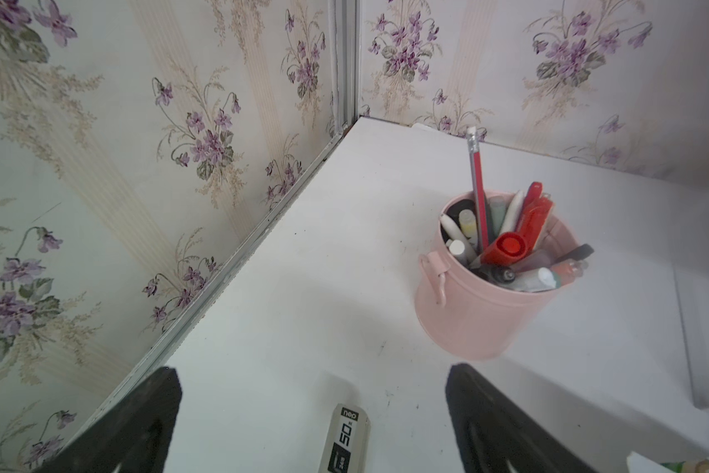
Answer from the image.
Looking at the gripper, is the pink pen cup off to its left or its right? right
